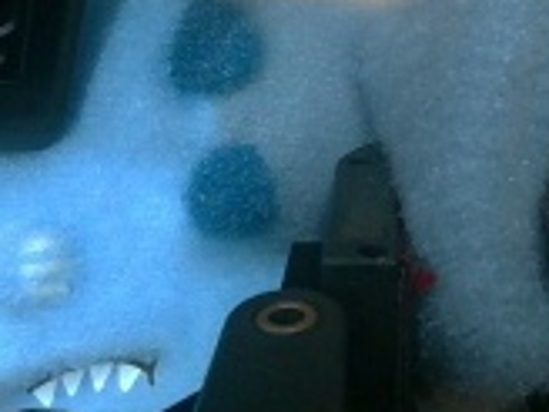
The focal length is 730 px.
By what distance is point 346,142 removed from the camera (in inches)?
3.71

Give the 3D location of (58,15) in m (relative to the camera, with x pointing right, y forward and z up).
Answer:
(-0.024, 0.086, 0.022)

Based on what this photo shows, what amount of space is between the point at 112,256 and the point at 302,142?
0.028m

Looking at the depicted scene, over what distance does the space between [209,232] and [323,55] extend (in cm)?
2.8

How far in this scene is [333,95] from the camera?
9.5cm

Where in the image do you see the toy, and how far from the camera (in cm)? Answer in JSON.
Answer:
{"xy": [483, 115], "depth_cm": 8.1}

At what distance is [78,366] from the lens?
0.098 meters

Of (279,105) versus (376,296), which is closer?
(376,296)

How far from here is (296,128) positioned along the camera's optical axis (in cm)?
9.4

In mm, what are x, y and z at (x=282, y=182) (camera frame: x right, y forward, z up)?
(1, 94, 3)

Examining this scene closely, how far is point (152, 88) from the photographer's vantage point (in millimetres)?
97

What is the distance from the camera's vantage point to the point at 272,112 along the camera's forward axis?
9.5cm

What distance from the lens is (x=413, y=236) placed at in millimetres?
81

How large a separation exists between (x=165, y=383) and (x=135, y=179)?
0.026 m

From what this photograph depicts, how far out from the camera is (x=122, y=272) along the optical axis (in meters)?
0.097
